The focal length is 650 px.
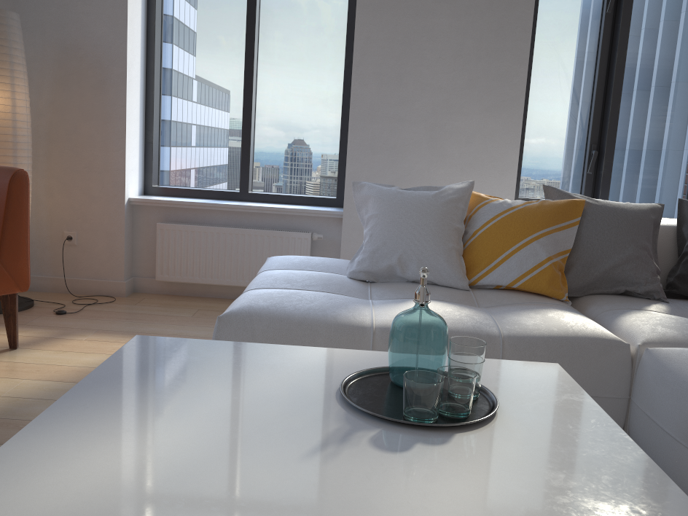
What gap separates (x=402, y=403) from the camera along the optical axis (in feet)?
4.32

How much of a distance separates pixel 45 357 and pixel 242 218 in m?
1.54

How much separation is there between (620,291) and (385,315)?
1.11 metres

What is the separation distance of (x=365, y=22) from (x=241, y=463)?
10.2 ft

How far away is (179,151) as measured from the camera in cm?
425

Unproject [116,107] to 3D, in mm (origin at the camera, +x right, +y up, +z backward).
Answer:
(-1328, 878, -3754)

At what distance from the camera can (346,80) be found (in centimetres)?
404

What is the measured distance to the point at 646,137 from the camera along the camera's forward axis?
419cm

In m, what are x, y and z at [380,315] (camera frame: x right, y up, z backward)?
(0.12, -0.19, -2.15)

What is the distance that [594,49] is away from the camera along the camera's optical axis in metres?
4.10

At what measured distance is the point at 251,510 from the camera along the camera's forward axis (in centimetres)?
90

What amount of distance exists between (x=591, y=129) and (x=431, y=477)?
11.9 feet

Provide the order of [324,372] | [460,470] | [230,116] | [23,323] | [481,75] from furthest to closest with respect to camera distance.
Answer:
[230,116] → [481,75] → [23,323] → [324,372] → [460,470]

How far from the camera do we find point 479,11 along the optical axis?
3637 millimetres

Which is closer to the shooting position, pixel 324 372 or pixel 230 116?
pixel 324 372

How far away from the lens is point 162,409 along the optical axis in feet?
3.99

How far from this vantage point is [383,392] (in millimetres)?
1370

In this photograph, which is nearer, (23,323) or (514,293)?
(514,293)

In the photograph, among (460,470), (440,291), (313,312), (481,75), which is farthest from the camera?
(481,75)

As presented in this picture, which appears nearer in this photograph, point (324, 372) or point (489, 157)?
point (324, 372)

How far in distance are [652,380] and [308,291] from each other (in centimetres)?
118

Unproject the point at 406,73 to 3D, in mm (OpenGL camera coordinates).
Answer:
(357, 1055, -3697)

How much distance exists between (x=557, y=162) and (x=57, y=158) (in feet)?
10.2
